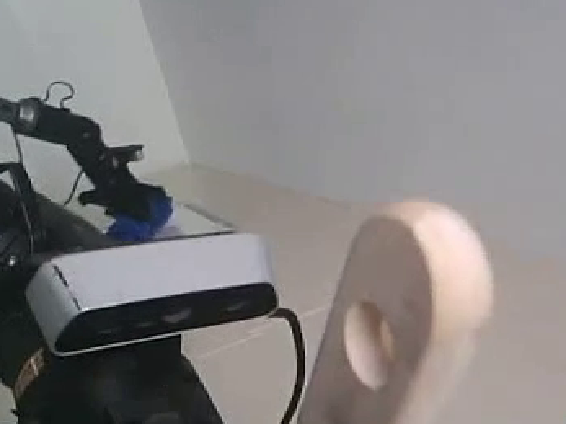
- What distance is point (375, 144) from the camera at?
A: 24.2 centimeters
B: 52.0 centimeters
C: 111.6 centimeters
D: 11.3 centimeters
- C
- At what distance from the camera does point (457, 124) appear?
A: 90.9 centimeters
B: 41.4 centimeters
- A
- please estimate depth for point (512, 398)
A: 27.2 centimeters
B: 59.4 centimeters
- B
